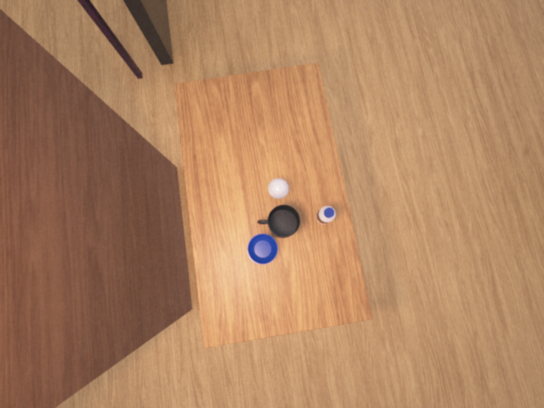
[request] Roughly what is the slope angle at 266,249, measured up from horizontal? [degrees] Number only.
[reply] 2
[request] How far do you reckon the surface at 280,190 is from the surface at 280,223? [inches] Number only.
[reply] 4.4
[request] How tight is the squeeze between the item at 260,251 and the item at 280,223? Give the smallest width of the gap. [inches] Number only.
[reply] 0.3
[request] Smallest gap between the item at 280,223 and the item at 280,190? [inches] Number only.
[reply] 1.2
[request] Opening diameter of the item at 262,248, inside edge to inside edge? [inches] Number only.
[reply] 3.6
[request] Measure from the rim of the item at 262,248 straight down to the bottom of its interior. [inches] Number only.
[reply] 1.0
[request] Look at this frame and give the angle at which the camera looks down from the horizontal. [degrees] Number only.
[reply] 80
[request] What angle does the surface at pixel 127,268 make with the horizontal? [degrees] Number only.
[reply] 90
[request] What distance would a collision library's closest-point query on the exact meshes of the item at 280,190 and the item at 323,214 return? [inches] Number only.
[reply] 4.5
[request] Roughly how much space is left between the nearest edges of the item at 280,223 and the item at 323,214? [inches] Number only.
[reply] 2.5
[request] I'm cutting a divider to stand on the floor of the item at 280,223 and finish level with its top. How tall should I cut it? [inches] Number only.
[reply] 3.5
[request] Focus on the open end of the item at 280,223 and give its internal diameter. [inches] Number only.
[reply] 3.8
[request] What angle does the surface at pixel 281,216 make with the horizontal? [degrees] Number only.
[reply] 0
